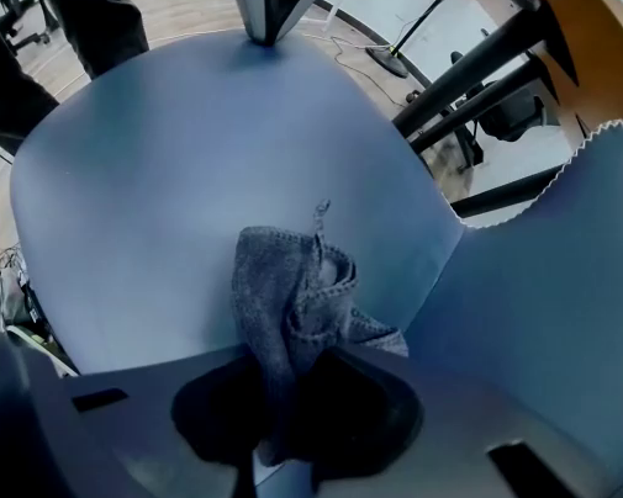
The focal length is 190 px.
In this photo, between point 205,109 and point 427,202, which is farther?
point 427,202

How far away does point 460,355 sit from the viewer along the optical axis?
0.09 m

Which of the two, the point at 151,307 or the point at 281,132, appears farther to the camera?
the point at 281,132

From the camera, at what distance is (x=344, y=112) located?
160 mm

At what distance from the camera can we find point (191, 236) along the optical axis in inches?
3.72

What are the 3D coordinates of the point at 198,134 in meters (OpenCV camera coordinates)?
(-0.079, -0.079, 0.104)

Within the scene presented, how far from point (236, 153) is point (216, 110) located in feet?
0.15

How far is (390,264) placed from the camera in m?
0.14

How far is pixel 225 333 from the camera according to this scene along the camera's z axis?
0.301 feet

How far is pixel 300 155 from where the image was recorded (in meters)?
0.13

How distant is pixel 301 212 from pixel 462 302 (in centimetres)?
13.9

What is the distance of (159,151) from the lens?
9.3 centimetres

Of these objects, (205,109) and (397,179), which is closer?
(205,109)

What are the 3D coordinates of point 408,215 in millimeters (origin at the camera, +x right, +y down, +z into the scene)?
(90, -31, 159)

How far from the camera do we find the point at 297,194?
0.406 ft

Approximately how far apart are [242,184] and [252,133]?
44 millimetres

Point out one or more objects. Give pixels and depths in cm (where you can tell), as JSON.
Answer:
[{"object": "seat", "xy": [180, 169], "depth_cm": 9.7}, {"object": "cloth", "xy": [286, 287]}]

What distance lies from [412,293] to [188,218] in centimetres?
17.1
